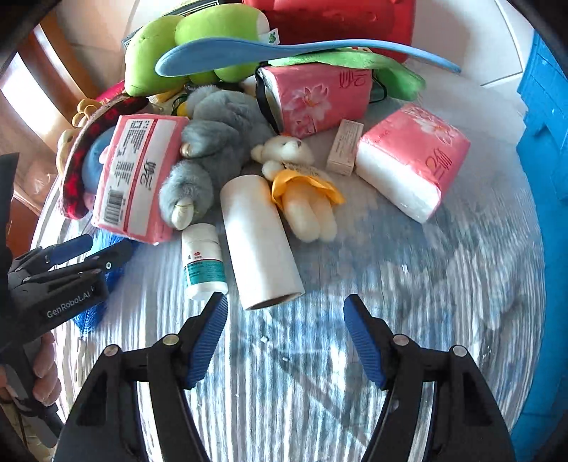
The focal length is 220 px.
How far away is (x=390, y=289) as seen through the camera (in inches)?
6.42

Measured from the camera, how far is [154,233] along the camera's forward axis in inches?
6.67

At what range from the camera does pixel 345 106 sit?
205 millimetres

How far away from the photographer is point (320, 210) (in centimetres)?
17.4

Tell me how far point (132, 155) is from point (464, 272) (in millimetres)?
331

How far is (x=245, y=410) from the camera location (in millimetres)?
141

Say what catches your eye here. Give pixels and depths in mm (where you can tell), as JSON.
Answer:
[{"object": "white bottle", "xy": [202, 259], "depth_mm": 165}, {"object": "grey plush", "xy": [213, 142], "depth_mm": 168}, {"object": "blue crate", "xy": [543, 142]}, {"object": "small cream bear", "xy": [301, 184], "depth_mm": 167}, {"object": "white roll", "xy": [259, 241], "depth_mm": 151}]

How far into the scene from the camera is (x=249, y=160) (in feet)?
0.66

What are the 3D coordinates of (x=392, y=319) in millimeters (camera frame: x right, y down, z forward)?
(89, 64, 154)

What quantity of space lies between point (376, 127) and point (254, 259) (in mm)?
157

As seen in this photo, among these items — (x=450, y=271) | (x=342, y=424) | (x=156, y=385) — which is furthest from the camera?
(x=450, y=271)

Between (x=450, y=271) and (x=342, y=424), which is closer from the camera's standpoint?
(x=342, y=424)

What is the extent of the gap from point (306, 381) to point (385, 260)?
0.12 meters

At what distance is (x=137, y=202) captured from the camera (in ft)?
0.53

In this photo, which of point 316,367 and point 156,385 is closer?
point 156,385

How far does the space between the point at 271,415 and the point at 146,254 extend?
0.663ft

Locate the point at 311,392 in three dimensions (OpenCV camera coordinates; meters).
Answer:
(0.022, 0.120, 0.142)

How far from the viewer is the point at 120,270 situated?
202 mm
